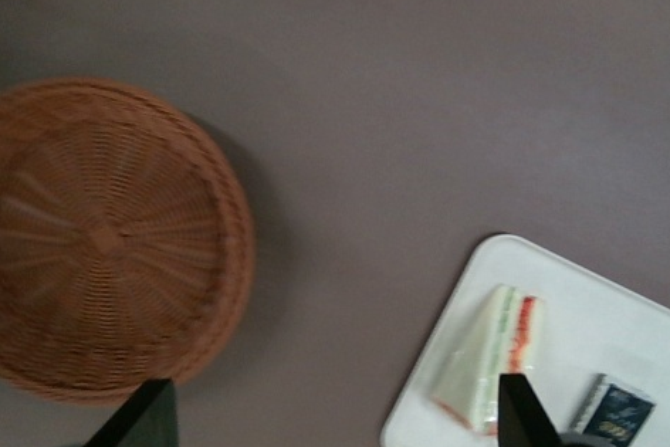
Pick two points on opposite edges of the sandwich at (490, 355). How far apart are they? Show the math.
Physical span ≈ 14.5 cm
Edge pixels: (456, 419), (523, 295)
Apparent span = √((523 − 456)² + (419 − 295)²) = 141 px
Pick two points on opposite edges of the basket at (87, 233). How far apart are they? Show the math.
Physical span ≈ 28.3 cm
Edge pixels: (104, 81), (104, 402)
Apparent span = 402 − 81 = 321 px
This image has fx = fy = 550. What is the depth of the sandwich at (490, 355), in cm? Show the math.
Distance from the camera = focal length × physical span / apparent span = 550 × 14.5 / 141 = 56.6 cm
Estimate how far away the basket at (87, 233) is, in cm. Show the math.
Distance from the camera = focal length × physical span / apparent span = 550 × 28.3 / 321 = 48.5 cm
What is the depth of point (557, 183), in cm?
53.6
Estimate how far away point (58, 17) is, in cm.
50.2
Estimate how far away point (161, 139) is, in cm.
49.7
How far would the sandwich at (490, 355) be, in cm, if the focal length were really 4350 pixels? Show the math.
Distance from the camera = focal length × physical span / apparent span = 4350 × 14.5 / 141 = 447.3 cm
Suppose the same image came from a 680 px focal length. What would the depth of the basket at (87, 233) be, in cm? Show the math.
Distance from the camera = focal length × physical span / apparent span = 680 × 28.3 / 321 = 60.0 cm
